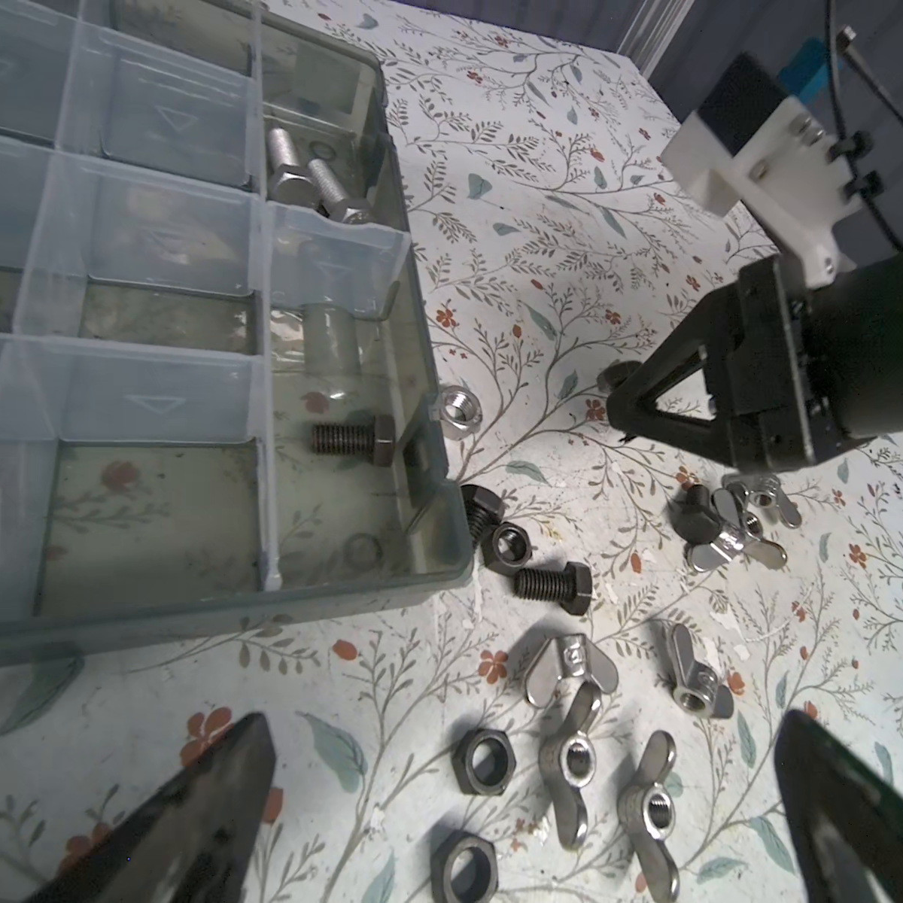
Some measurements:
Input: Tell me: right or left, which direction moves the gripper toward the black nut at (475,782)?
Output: left
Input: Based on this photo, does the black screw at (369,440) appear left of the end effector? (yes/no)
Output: yes
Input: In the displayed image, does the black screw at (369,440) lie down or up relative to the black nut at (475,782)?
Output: up
